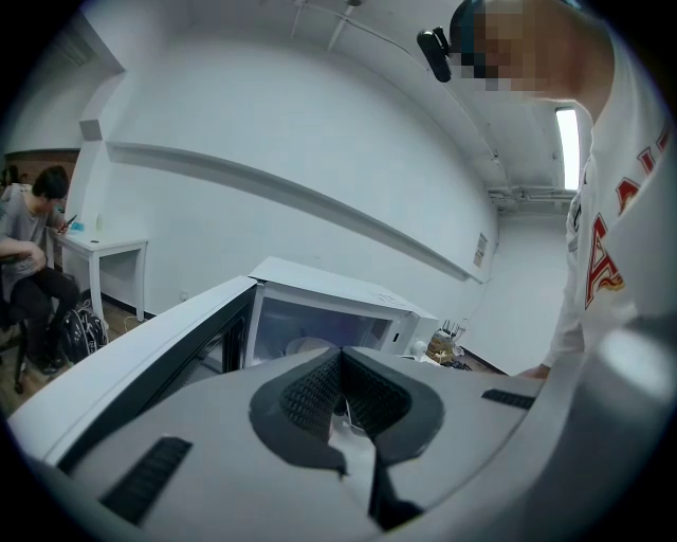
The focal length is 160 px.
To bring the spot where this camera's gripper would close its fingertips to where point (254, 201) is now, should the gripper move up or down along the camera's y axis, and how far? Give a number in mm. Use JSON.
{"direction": "up", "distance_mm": 591}

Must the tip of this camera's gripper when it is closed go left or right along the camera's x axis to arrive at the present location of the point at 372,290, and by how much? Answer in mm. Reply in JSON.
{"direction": "right", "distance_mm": 94}

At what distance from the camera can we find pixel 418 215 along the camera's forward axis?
5.051ft

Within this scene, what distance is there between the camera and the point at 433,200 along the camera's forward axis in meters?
1.583

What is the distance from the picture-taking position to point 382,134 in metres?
1.215

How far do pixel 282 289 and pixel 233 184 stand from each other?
1.252 m

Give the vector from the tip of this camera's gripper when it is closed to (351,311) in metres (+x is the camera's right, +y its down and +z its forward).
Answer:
(0.018, 0.029, 0.200)

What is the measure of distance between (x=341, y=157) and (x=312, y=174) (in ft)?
0.965

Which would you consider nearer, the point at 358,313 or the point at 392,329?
the point at 358,313

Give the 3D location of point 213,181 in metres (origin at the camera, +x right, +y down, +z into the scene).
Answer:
(-0.967, -0.684, 0.948)

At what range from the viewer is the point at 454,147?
1.582 m

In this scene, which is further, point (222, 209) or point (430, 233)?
point (430, 233)

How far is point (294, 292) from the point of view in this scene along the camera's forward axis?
26.9 centimetres

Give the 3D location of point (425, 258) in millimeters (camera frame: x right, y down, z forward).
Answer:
(1099, -144, 1869)

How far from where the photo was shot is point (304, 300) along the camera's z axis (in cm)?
27.8

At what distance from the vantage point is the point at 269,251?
4.051 ft

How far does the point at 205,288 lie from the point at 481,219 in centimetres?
378.6

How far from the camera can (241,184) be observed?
104.2 centimetres

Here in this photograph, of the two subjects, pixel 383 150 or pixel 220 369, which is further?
pixel 383 150

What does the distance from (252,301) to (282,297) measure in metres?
0.053

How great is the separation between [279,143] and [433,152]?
1683 mm

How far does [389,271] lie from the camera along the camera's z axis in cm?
171.5

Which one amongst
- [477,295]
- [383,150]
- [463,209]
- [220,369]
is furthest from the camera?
[477,295]

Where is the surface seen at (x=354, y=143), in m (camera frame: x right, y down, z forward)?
(0.138, -1.087, 1.153)

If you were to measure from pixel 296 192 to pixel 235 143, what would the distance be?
60.4 centimetres

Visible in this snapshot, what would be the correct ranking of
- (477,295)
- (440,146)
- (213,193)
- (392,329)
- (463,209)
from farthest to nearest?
(477,295) → (463,209) → (440,146) → (213,193) → (392,329)

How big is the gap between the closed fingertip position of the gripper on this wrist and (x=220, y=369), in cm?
21.7
